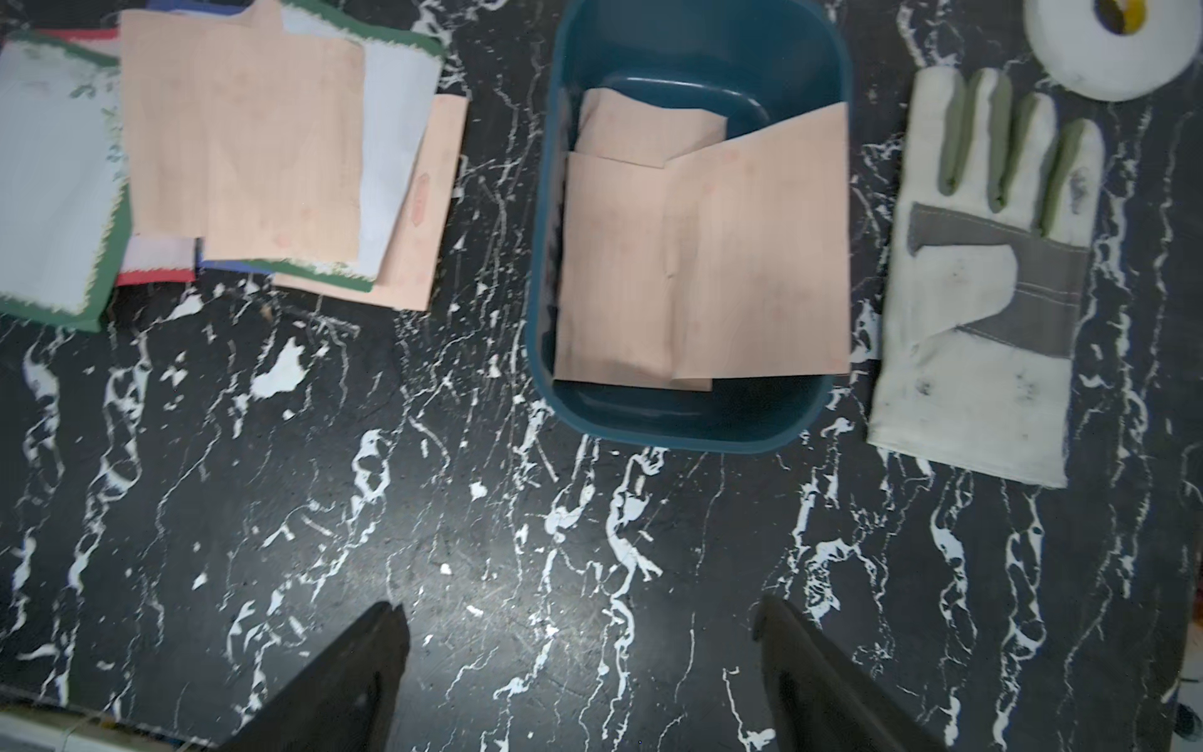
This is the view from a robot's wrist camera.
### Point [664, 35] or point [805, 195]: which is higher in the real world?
Point [805, 195] is higher.

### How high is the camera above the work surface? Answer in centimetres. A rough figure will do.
It's 28 centimeters up.

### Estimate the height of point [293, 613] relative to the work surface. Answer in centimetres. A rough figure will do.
It's 0 centimeters up.

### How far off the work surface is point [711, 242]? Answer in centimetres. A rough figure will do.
Its height is 2 centimeters.

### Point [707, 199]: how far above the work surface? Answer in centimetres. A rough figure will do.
Its height is 2 centimeters.

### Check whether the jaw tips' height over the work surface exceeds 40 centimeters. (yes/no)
no

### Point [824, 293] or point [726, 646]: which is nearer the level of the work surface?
Point [726, 646] is lower.

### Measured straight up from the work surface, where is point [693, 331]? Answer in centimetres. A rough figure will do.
It's 2 centimeters up.

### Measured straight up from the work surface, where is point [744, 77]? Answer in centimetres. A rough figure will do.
Its height is 2 centimeters.

